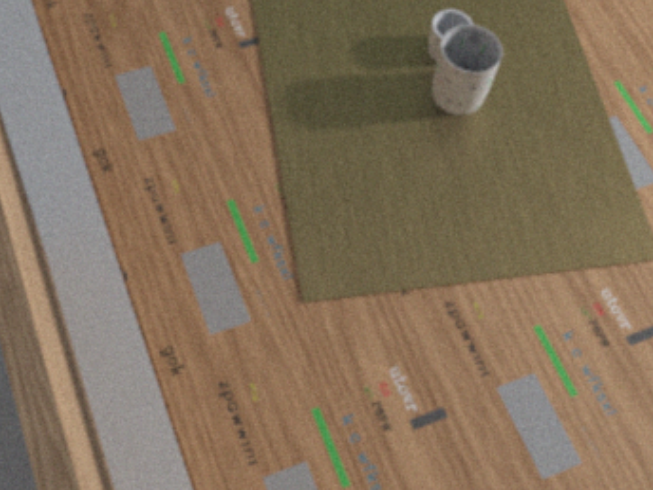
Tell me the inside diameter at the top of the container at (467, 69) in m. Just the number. 0.07
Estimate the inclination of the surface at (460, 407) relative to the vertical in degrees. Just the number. 90
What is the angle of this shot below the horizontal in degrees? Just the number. 62
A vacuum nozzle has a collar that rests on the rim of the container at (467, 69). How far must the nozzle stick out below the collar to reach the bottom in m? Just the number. 0.08
